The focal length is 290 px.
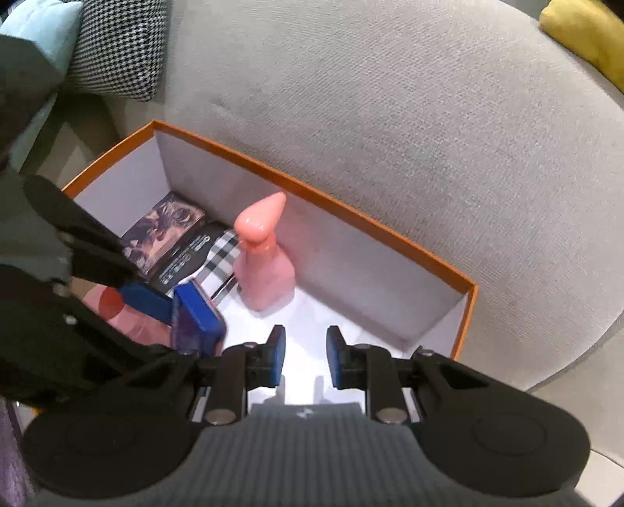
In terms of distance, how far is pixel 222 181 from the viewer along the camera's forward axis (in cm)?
22.0

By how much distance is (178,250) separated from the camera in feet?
0.81

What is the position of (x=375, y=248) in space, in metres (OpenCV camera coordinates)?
(0.038, -0.011, 0.175)

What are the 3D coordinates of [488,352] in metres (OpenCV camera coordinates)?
(0.154, 0.075, 0.217)

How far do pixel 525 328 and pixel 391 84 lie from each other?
0.20 m

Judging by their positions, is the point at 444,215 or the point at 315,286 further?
the point at 315,286

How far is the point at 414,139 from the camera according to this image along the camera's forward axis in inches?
6.61

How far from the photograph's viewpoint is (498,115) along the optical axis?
0.440 ft

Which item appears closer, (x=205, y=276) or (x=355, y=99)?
(x=355, y=99)

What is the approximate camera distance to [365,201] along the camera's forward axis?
20.7 cm

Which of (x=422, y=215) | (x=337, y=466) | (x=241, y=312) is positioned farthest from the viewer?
(x=241, y=312)

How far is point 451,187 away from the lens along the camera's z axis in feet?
0.56

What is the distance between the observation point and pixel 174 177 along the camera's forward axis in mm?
254

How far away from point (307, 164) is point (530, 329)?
22.0 centimetres

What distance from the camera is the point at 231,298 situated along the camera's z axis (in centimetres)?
23.6

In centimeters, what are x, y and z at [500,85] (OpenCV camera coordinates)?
(11.4, -10.9, 12.5)

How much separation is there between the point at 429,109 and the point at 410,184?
0.174 feet

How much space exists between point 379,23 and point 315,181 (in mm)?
130

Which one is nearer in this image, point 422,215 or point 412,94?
point 412,94

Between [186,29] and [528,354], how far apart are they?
1.418 ft

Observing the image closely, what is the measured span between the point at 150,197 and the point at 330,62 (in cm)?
20.9

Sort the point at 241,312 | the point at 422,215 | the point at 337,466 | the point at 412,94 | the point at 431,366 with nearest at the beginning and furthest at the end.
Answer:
the point at 337,466, the point at 431,366, the point at 412,94, the point at 422,215, the point at 241,312

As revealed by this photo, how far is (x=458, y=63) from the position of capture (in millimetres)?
131
